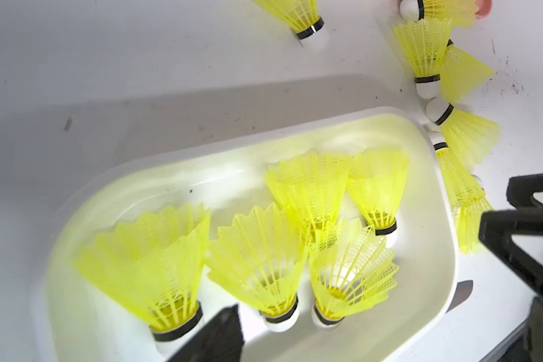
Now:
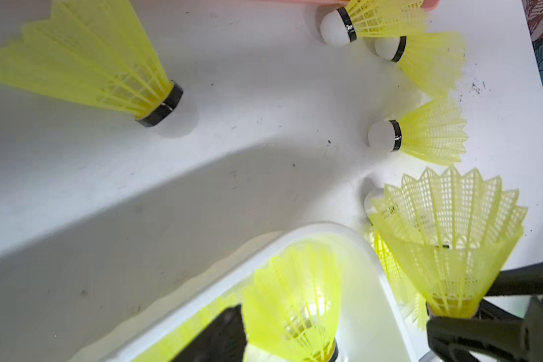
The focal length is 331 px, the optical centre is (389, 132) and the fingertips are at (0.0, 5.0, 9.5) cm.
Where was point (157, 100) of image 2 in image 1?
[308, 24]
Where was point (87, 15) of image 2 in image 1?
out of view
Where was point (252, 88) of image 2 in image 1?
[356, 39]
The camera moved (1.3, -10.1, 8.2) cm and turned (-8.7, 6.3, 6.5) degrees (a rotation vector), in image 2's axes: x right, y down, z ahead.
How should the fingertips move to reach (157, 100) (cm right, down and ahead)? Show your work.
In image 1: (308, 24)
Lens distortion: small, but non-square pixels can throw off triangulation
Depth ≈ 16.8 cm
Right of the camera = (x - centre x) × depth / focal length = (157 - 389) × 16.8 / 331 = -11.8 cm
Down from the camera = (y - centre y) × depth / focal length = (100 - 132) × 16.8 / 331 = -1.6 cm
Offset = (right, down, depth) - fingertips = (-11.8, -1.6, 16.8) - (0.0, 5.0, 9.5) = (-11.8, -6.6, 7.3) cm
Between the fingers? no
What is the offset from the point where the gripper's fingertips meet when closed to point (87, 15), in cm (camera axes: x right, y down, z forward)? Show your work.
In image 1: out of view, so can't triangulate
Depth ≈ 14.1 cm
Right of the camera ≈ -12.9 cm
Down from the camera ≈ -4.7 cm
Offset = (right, down, depth) - fingertips = (-12.9, -4.7, 14.1) - (0.0, 5.0, 9.5) = (-12.9, -9.7, 4.6) cm
Between the fingers? no
